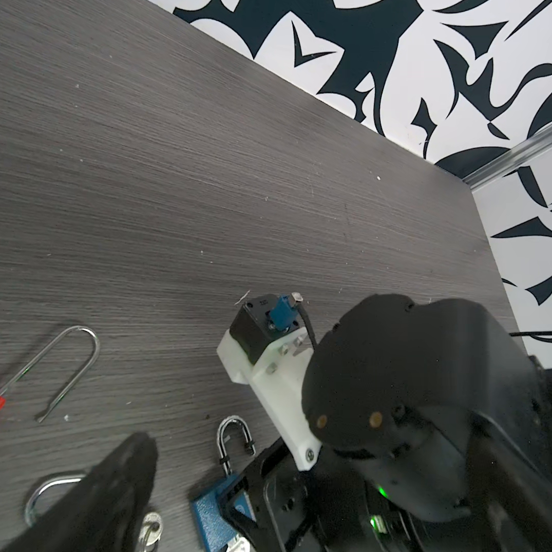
Query: What offset, measured in the gripper's frame, separates the fingertips from the blue padlock?
Result: 6.3 cm to the left / 18.7 cm down / 7.7 cm forward.
